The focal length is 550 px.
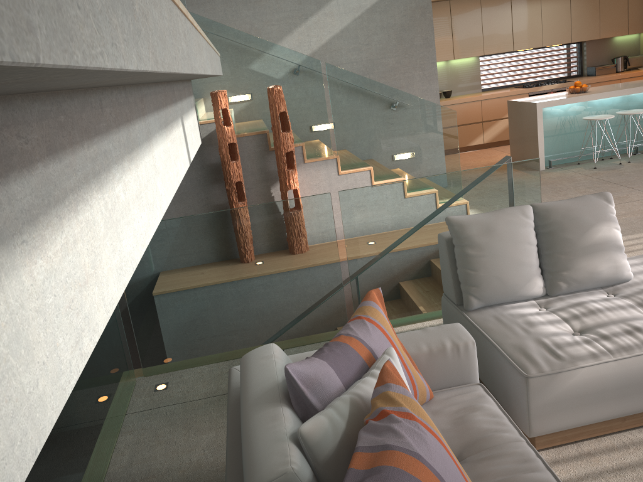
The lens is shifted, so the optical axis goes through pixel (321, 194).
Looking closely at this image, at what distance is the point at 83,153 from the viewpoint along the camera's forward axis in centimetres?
141

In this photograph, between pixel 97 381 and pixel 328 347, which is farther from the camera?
pixel 97 381

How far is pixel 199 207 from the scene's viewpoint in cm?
537

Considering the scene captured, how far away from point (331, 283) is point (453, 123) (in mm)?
2787

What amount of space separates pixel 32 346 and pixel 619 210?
18.3 feet

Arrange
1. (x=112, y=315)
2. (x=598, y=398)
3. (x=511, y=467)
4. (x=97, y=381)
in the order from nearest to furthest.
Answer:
(x=511, y=467), (x=598, y=398), (x=97, y=381), (x=112, y=315)

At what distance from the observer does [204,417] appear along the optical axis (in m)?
2.99

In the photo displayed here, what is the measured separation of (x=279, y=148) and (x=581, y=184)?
3640 mm

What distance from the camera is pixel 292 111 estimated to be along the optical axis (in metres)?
5.39

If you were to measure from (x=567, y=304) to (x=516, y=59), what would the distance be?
26.2 feet

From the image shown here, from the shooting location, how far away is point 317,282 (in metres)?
3.53

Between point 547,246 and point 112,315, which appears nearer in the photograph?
point 547,246

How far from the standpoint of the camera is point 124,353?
10.8ft

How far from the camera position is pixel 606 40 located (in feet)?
32.6

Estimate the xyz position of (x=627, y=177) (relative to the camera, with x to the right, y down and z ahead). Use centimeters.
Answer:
(357, -20, 648)

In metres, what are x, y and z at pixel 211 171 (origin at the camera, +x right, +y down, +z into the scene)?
(-1.06, -0.22, 5.31)

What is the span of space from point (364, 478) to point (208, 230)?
7.43ft

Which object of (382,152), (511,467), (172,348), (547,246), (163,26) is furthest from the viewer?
(382,152)

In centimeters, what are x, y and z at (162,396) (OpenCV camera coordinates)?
(-93, 118, 325)

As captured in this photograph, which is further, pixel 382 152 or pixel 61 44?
pixel 382 152

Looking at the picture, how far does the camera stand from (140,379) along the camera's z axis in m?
3.47

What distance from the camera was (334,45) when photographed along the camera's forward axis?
6626mm

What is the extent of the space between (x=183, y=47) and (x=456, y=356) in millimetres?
1622
